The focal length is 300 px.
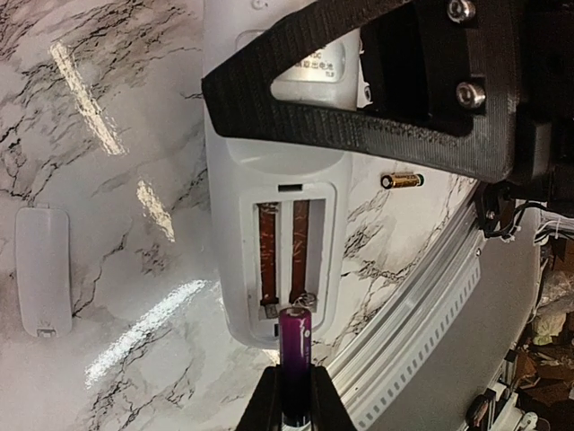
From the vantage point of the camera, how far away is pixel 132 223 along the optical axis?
130mm

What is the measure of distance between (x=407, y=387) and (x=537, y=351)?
3.09 m

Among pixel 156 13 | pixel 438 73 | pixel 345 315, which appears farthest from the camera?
pixel 345 315

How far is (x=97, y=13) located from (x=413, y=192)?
0.25m

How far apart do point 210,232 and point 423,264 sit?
0.644ft

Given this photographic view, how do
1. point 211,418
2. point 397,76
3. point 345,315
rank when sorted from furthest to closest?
point 345,315, point 211,418, point 397,76

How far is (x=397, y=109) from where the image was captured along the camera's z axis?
9.3cm

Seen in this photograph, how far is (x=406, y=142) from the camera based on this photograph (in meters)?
0.07

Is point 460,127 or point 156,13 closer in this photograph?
point 460,127

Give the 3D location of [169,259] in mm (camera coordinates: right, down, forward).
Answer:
(-61, 19, 142)

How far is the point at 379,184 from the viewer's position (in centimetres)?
21.2

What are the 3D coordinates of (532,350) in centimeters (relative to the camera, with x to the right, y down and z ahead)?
(232.5, 124.6, 211.7)

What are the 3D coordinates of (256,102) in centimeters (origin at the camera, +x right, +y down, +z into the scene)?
(-0.8, -2.7, 6.4)

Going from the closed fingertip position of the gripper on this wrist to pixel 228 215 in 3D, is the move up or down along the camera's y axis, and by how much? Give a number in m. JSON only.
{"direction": "up", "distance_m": 0.055}

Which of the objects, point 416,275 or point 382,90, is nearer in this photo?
point 382,90

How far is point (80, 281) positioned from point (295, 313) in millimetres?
107

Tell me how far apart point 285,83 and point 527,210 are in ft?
1.87

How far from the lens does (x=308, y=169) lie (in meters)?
0.08

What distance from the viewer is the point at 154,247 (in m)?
0.14

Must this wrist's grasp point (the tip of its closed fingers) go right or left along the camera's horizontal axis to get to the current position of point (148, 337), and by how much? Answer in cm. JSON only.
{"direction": "left", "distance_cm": 7.7}

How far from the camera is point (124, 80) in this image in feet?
0.38

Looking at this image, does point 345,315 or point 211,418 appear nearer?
point 211,418

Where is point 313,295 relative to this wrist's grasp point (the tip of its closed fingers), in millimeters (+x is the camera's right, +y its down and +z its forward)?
(6, -26, 14)

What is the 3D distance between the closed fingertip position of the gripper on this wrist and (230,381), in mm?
97

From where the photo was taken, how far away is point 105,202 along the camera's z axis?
4.80 inches

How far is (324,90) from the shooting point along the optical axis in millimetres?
71

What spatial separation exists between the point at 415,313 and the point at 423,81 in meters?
0.23
